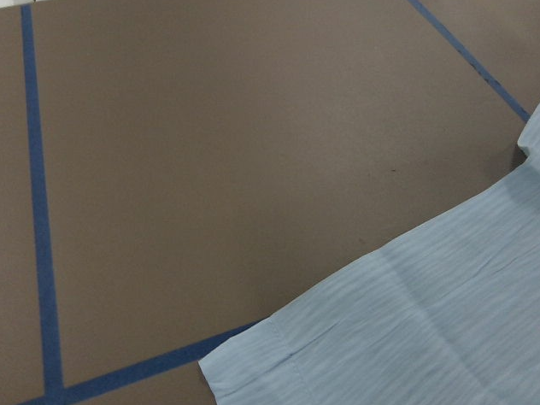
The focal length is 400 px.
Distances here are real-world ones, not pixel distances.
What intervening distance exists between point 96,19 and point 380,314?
1.259 feet

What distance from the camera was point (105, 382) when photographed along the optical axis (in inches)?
8.77

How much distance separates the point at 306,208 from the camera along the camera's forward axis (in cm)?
29.0

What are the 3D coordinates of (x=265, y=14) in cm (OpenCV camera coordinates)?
(-0.5, -19.5, 41.5)

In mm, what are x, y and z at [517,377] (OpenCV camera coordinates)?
(145, 103, 231)

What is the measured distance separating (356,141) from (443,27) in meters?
0.195

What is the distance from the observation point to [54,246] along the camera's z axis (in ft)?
0.872

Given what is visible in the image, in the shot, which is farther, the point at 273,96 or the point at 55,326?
the point at 273,96

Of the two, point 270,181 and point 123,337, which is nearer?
point 123,337

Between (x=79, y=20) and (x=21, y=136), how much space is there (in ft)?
0.502

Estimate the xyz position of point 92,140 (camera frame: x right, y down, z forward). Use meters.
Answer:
(-0.140, -0.049, 0.316)

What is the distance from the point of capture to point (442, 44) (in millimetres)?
400

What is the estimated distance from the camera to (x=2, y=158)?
0.995 feet

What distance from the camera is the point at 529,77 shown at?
0.378 m

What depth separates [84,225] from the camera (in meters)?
0.275

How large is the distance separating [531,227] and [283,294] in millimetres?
190

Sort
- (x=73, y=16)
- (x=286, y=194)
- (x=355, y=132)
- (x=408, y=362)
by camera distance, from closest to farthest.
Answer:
(x=408, y=362)
(x=286, y=194)
(x=355, y=132)
(x=73, y=16)

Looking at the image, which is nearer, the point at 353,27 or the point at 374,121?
the point at 374,121

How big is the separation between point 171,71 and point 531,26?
0.383m

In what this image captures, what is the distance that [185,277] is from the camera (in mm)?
258

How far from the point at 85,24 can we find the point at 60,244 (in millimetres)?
245

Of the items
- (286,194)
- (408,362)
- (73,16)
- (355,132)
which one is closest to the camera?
(408,362)

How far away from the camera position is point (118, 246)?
0.268m
